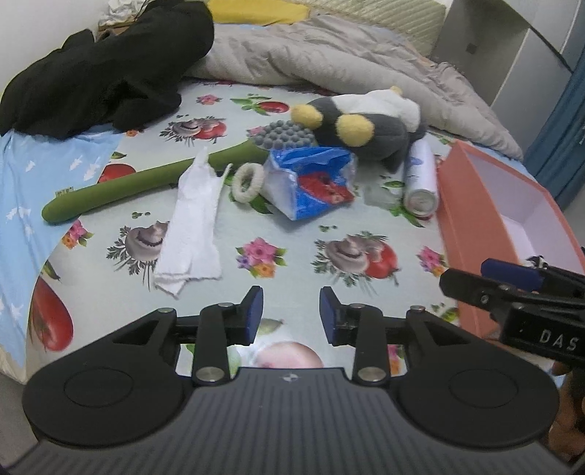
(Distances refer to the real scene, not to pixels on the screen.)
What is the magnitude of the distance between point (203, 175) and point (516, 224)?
68.1cm

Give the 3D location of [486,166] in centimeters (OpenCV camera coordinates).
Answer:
(39.1, -12.6, 43.6)

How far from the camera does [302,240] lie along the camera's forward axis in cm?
35.1

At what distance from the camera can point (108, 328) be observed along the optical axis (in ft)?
0.712

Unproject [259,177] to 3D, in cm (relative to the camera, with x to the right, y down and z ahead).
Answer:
(-4.3, -6.8, 35.2)

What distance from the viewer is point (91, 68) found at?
13.65 inches

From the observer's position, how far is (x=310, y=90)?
0.657 meters

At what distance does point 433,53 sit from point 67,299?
7.782 feet

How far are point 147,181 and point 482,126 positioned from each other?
3.164 feet

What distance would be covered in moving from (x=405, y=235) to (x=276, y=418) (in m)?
0.395

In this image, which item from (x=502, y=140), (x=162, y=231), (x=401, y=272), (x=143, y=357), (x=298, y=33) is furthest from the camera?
(x=298, y=33)

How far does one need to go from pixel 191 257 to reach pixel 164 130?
292mm

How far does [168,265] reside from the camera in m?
0.269

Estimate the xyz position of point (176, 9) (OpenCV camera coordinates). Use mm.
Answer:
(-258, -491, 421)

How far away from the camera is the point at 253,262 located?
31.5 centimetres

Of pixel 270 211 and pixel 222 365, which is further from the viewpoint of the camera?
pixel 270 211

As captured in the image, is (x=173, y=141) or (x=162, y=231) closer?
(x=162, y=231)

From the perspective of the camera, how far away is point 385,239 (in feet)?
1.255

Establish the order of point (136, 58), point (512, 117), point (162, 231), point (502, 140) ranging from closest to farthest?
point (162, 231) < point (136, 58) < point (502, 140) < point (512, 117)

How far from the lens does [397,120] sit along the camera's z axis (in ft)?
1.398

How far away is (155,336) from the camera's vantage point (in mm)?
73

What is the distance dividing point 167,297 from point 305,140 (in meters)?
0.303

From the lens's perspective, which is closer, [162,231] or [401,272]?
[162,231]
